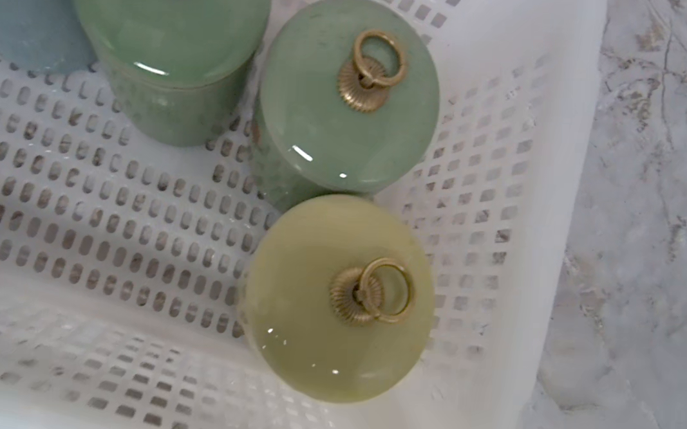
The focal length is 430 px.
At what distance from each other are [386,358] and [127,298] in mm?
151

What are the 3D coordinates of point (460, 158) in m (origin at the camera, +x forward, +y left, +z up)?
(0.256, -0.061, 0.026)

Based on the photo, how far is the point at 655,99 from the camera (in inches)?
15.17

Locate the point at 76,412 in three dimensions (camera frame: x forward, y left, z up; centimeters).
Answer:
(12.5, 8.9, -6.1)

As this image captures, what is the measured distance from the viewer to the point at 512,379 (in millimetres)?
183

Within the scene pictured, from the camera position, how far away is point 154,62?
6.61 inches

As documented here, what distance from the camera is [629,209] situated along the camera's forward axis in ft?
1.179

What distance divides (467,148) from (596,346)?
181 millimetres

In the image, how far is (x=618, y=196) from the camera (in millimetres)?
358

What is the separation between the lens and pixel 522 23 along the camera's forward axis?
24.8 centimetres

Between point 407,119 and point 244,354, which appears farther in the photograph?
point 244,354

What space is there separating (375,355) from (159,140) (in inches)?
6.48

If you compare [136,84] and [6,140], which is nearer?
[136,84]

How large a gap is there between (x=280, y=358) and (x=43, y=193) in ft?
0.551

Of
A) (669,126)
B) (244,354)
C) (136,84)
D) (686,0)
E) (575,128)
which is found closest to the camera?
(136,84)

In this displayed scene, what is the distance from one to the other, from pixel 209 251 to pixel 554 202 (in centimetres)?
17.6

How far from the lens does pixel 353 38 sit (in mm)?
191

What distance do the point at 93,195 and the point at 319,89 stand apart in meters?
0.142

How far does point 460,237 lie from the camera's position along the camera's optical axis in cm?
23.3

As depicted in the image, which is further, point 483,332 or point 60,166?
point 60,166

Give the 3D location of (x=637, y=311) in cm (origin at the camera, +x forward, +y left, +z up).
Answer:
(34.6, -20.9, -6.9)

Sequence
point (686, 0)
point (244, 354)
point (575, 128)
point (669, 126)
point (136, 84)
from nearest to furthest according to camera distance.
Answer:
point (136, 84) < point (575, 128) < point (244, 354) < point (669, 126) < point (686, 0)

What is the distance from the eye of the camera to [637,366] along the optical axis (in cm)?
33.8
